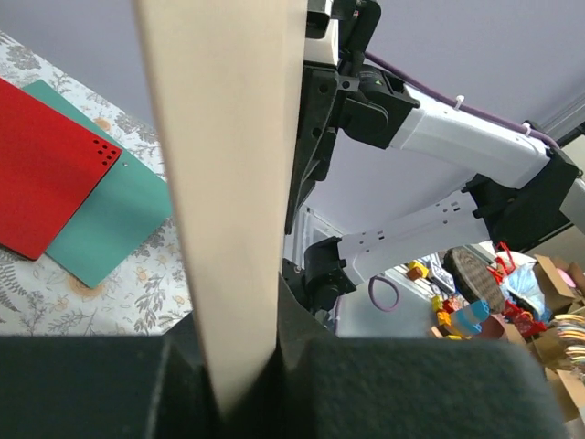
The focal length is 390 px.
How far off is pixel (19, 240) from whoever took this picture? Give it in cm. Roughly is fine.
Roughly 44 centimeters.
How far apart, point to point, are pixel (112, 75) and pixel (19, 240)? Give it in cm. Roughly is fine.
Roughly 44 centimeters.
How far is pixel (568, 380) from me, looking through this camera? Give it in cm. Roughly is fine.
Roughly 210 centimeters.
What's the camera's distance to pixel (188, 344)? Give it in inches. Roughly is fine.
Roughly 3 inches.
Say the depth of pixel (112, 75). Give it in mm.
Roughly 754 millimeters.
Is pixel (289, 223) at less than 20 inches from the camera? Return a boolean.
True
